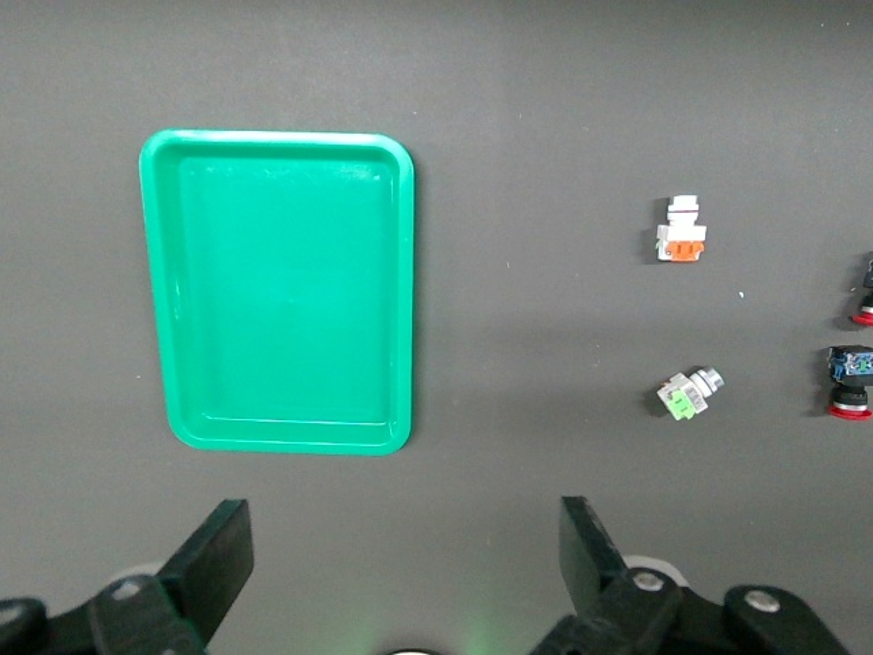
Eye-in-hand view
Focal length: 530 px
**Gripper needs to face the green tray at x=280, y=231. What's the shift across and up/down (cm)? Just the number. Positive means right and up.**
-15.5, +13.3

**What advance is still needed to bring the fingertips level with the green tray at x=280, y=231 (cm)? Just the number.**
39.2

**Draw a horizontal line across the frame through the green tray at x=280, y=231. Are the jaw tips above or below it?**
below

